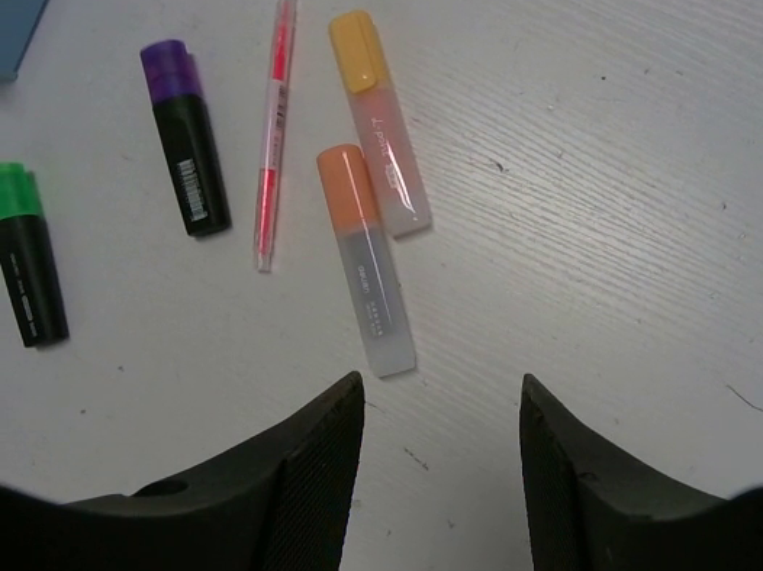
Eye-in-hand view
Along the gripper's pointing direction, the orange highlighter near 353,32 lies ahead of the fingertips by 8 inches.
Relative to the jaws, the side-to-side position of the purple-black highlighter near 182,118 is 6 inches to the left.
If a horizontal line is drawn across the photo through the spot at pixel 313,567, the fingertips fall above it.
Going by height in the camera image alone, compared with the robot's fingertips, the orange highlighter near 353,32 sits higher.
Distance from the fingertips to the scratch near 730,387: 7 inches.
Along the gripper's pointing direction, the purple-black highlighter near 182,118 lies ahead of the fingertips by 8 inches.
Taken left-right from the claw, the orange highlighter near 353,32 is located 2 inches to the left.
